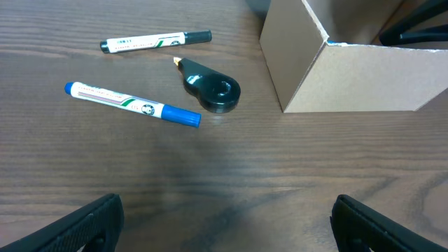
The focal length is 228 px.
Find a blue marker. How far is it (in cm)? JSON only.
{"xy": [134, 104], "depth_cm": 22.6}
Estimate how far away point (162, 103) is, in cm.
23.0
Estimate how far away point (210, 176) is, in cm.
21.2
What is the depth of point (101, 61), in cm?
27.0
